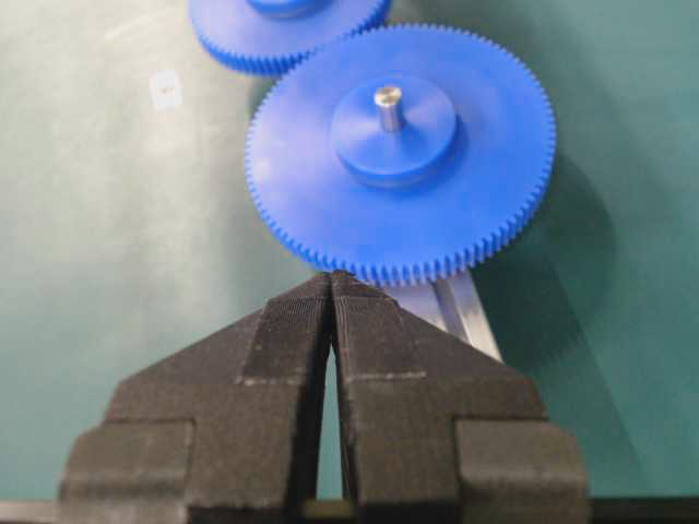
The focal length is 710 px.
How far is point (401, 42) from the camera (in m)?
0.366
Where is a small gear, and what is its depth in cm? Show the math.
Pixel: (399, 152)
Opposite edges: (246, 155), (553, 155)
Size in the image = 553 - 246 = 307 px
Physical size ≈ 14.5 cm
Distance = focal length · physical size / size in the image = 710 · 14.5 / 307 = 33.5 cm
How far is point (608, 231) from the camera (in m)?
0.357
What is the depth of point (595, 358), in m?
0.326
